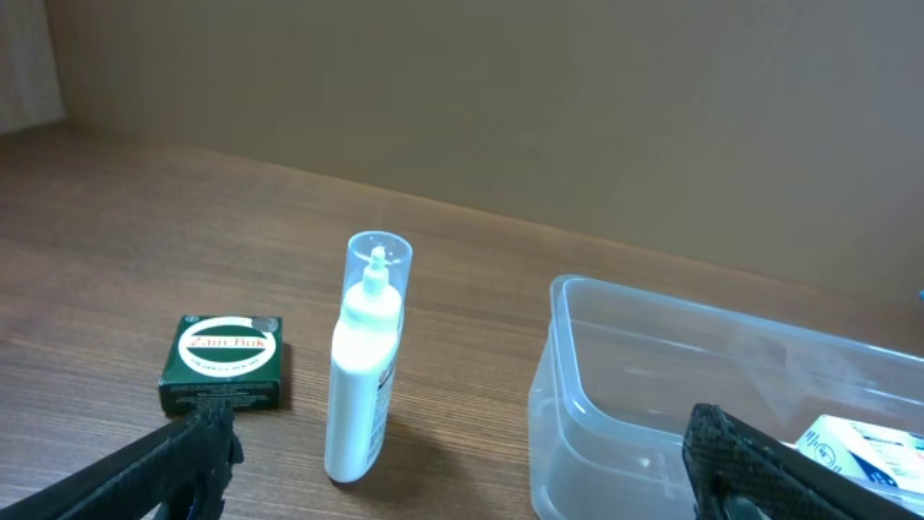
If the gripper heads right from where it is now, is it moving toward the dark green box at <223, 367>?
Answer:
Nope.
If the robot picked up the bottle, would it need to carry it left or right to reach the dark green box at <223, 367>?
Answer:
Left.
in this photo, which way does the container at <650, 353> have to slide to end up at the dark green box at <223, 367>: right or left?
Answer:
Left.
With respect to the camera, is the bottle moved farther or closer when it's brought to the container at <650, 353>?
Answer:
Farther.
